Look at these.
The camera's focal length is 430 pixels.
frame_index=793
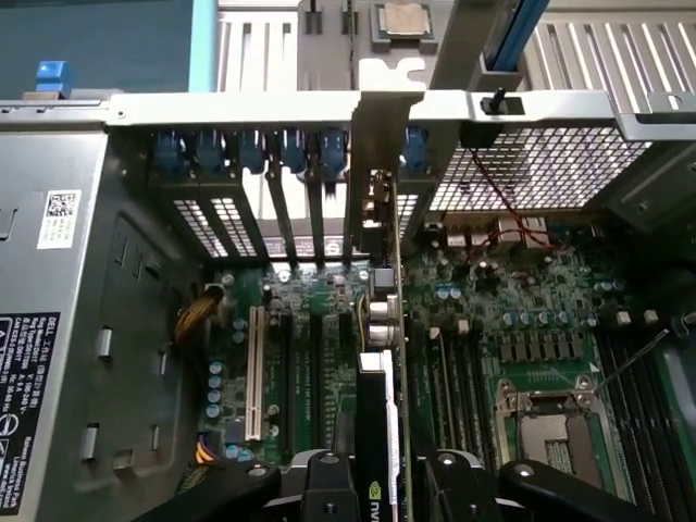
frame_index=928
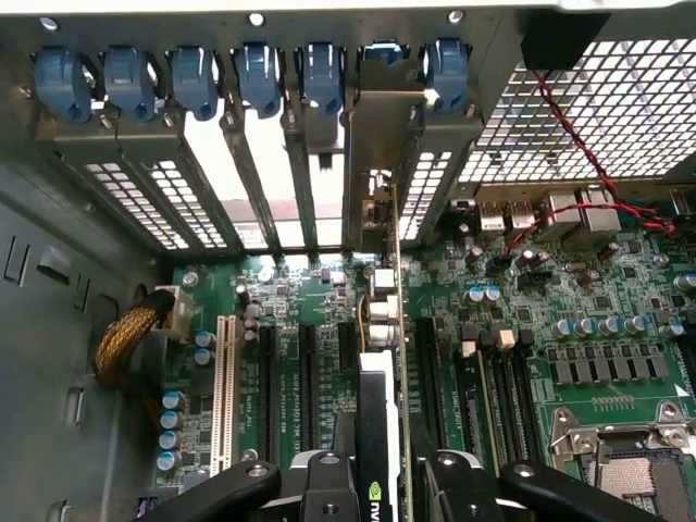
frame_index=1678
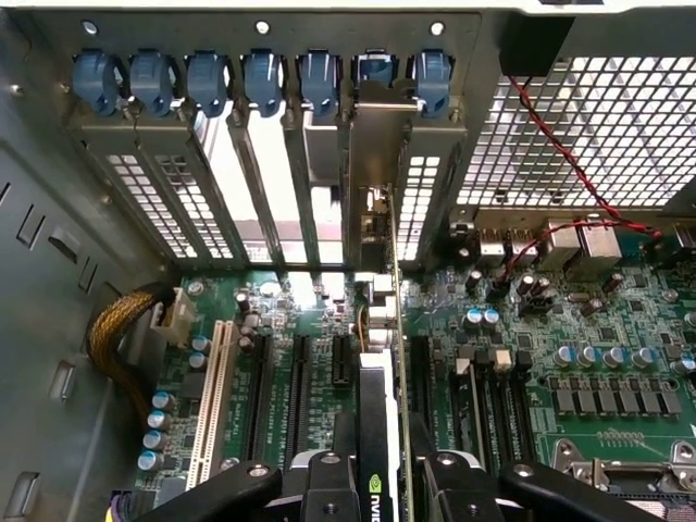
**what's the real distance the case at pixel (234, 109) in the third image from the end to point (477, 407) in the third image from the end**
23.4 cm

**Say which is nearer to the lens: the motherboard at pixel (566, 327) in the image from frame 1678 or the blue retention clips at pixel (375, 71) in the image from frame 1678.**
The blue retention clips

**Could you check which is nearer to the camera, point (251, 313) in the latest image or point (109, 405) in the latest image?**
Point (109, 405) in the latest image

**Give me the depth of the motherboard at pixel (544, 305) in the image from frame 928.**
23.6 cm

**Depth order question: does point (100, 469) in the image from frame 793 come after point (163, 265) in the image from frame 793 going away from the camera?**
No

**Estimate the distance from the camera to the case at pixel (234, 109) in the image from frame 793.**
18.4 cm

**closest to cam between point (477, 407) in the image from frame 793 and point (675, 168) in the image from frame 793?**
Point (675, 168) in the image from frame 793

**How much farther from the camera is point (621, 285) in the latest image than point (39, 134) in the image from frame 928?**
10.4 cm

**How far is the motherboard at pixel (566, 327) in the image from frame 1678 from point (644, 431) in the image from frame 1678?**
5.9 cm

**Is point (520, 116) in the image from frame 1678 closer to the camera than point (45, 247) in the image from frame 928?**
No

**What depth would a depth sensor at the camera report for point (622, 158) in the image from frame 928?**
20.6 cm

